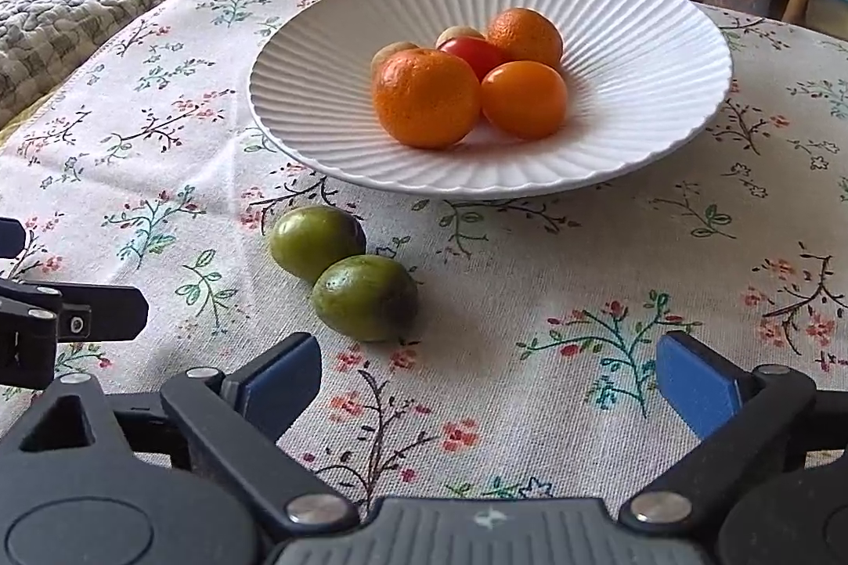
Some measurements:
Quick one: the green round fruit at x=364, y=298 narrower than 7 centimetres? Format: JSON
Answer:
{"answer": true}
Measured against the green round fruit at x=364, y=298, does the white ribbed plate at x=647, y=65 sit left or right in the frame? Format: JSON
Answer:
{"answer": "right"}
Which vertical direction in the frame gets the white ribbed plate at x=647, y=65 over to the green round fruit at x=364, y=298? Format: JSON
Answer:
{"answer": "down"}
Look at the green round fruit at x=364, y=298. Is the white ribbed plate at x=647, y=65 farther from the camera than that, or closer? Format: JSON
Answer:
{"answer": "farther"}
